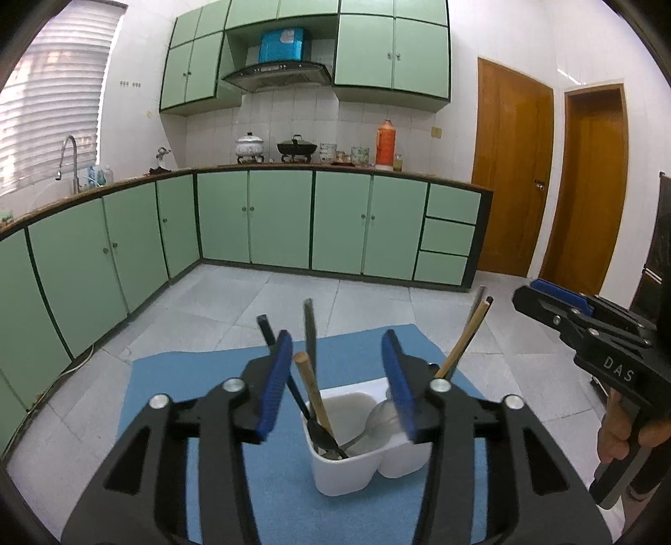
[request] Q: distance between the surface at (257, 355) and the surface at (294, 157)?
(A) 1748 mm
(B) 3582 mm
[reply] A
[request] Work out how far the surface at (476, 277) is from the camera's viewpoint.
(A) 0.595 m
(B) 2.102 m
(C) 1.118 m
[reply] B
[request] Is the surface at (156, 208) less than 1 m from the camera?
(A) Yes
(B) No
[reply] B
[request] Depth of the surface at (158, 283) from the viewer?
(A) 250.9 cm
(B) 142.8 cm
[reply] B
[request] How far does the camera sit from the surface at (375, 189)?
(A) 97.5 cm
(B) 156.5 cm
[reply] B
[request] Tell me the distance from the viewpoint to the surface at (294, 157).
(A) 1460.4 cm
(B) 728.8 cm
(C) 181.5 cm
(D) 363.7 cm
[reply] C
